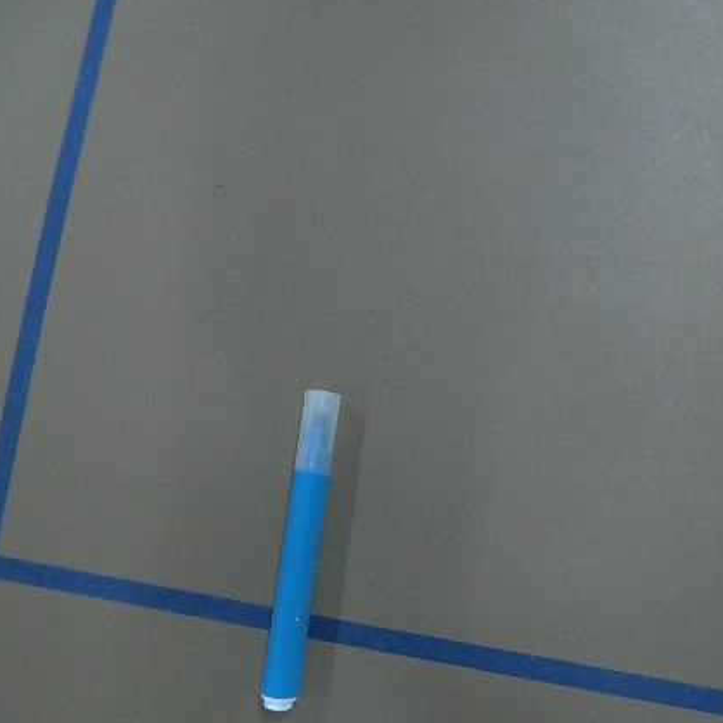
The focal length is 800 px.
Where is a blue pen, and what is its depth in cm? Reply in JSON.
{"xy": [282, 678], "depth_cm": 32.7}
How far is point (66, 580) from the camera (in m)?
0.350
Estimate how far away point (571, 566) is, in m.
0.338
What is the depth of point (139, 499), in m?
0.353
